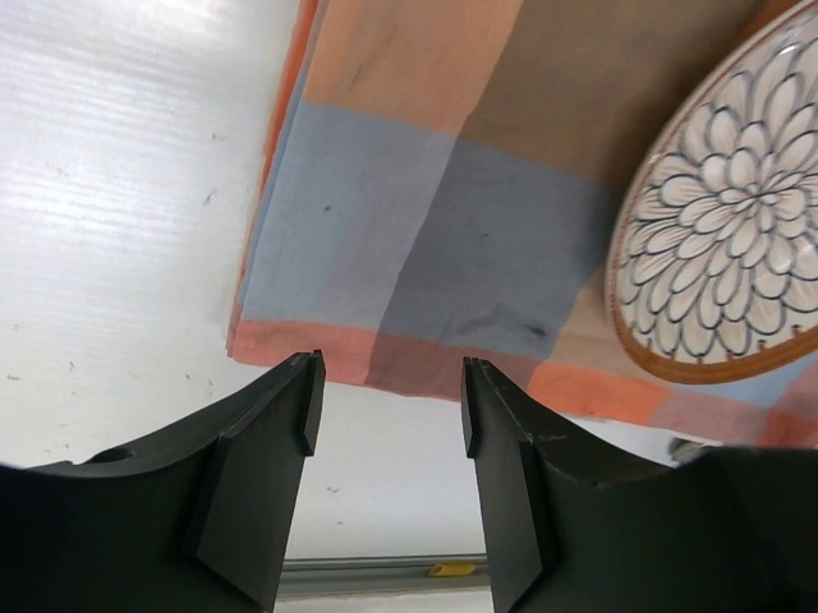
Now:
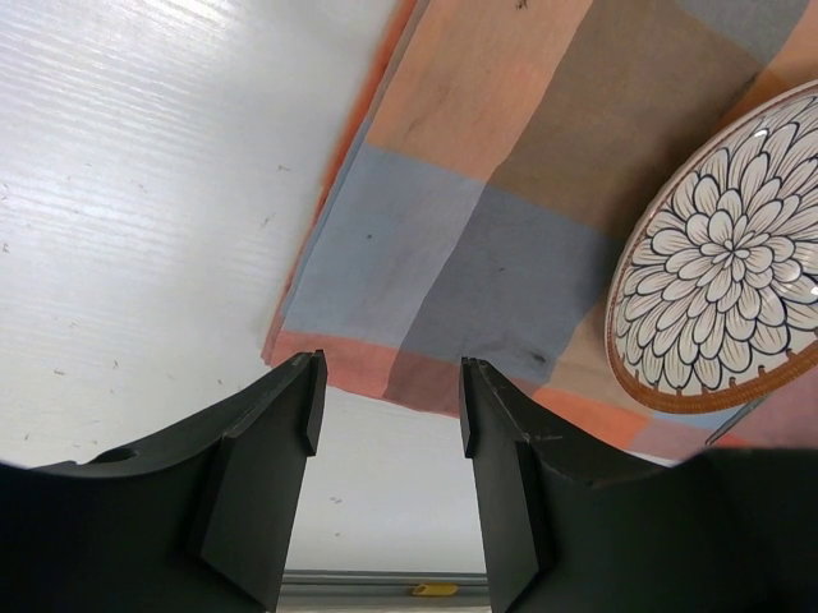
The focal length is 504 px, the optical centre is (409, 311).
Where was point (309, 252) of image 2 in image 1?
[261, 231]
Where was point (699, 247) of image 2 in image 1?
[717, 194]
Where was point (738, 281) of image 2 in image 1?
[765, 231]
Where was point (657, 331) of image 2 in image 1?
[672, 293]
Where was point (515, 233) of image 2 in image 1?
[496, 192]
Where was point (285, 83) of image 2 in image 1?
[203, 35]
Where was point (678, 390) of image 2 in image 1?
[698, 358]
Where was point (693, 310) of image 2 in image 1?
[714, 268]
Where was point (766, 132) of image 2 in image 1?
[794, 48]
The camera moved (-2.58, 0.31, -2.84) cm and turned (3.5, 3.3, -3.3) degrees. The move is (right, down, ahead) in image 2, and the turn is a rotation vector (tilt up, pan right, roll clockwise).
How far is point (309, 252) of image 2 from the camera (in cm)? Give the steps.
Same point in image 1: (261, 231)
Lens distortion: small
Corrected for the turn = (261, 231) rotated by (-3.5, -3.3, 3.3) degrees = (234, 252)
Shift in x = 234 - 309 = -75 px
Pixels from centre = 234 - 409 = -175 px
Depth = (focal length * move right - pixels from centre * move ahead) / shift = (504 * (-2.58) - (-175) * (-2.84)) / (-75) = (-1300.32 - 497) / (-75) = -1797.32 / (-75) = 24.0 cm
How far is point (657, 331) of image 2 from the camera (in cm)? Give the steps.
Same point in image 1: (672, 293)
Lens distortion: small
Corrected for the turn = (672, 293) rotated by (-3.5, -3.3, 3.3) degrees = (636, 338)
Shift in x = 636 - 657 = -21 px
Pixels from centre = 636 - 409 = 227 px
Depth = (focal length * move right - pixels from centre * move ahead) / shift = (504 * (-2.58) - 227 * (-2.84)) / (-21) = (-1300.32 - (-644.68)) / (-21) = -655.64 / (-21) = 31.2 cm
